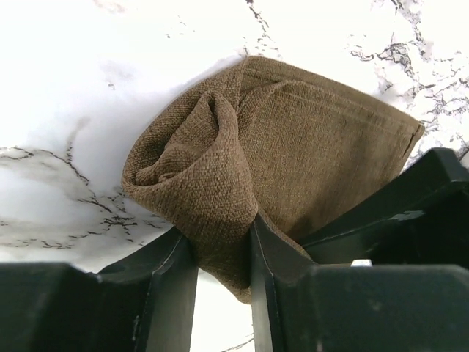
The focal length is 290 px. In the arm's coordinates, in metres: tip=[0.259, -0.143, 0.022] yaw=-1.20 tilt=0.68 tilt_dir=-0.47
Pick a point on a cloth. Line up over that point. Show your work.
Cloth: pixel (269, 137)
Where the gripper would land: (215, 207)
Offset right in the picture ≈ 0.032 m
Offset up in the picture ≈ 0.036 m
Picture right, in the arm's axes = (cos(yaw), sin(yaw)) = (cos(-1.20), sin(-1.20)) = (0.362, -0.932)
Picture up, in the arm's axes = (-sin(yaw), cos(yaw)) = (0.932, 0.362)
Move = offset right × picture right + offset up × picture up = 0.032 × (0.362, -0.932) + 0.036 × (0.932, 0.362) = (0.045, -0.017) m
New position = tip + move = (0.259, -0.143) + (0.045, -0.017) = (0.304, -0.160) m
Distance to move = √(0.045² + (-0.017)²) = 0.048 m
Lined up before the move (within 0.02 m)? 0.048 ≥ 0.02, so no
